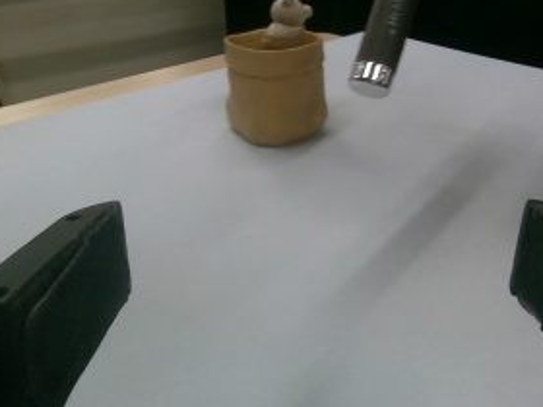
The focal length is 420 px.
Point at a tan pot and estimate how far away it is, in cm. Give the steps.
Position in the image: (276, 101)
Edges: (275, 49), (278, 143)
Size in the image = √((278 − 275)² + (143 − 49)²) = 94 px
Real size ≈ 7.3 cm
Distance from the camera = focal length × real size ÷ size in the image = 420 × 7.3 ÷ 94 = 32.6 cm
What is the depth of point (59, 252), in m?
0.070
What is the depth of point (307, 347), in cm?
18.7
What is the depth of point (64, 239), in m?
0.075
